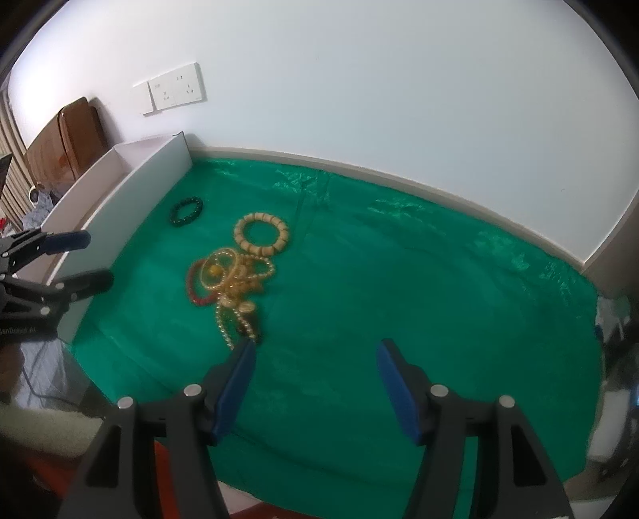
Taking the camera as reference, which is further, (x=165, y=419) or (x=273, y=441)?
(x=273, y=441)

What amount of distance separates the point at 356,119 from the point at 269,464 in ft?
1.579

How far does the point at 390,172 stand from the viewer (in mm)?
384

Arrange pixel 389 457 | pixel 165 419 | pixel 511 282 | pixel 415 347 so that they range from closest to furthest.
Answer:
pixel 165 419 → pixel 389 457 → pixel 415 347 → pixel 511 282

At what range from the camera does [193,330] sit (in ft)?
0.931

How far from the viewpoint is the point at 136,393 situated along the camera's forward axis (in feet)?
0.751

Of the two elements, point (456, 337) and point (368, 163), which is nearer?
point (456, 337)

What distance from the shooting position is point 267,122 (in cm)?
38.1

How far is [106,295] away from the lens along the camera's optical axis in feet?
1.005

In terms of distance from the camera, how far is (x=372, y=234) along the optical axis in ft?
1.212

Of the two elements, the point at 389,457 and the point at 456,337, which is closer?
the point at 389,457

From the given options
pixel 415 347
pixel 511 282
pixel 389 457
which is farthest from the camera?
pixel 511 282

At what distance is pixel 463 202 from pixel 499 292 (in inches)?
6.51

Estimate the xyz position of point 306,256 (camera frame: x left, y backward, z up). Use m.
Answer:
(0.013, -0.347, 0.027)

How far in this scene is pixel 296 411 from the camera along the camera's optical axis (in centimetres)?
23.4

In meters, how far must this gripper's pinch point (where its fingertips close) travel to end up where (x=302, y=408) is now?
0.152

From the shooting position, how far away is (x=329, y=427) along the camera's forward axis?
0.224 m

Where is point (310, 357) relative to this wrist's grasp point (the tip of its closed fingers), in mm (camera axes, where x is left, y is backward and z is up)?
(7, -139, -57)

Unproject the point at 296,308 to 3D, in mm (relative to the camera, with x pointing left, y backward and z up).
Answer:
(23, -303, -41)

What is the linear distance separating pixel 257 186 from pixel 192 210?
0.438 feet

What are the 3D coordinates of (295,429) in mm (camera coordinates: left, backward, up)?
(21, -222, -164)

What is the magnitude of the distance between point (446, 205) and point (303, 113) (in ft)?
0.953

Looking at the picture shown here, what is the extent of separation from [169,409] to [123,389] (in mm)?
296

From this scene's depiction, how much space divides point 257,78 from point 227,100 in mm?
84

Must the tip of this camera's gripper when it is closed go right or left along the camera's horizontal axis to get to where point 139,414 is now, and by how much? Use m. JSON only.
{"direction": "left", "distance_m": 0.062}

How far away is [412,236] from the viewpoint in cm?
36.8

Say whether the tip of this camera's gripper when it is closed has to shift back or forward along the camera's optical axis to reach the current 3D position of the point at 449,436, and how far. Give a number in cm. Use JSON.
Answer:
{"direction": "back", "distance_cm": 7.9}
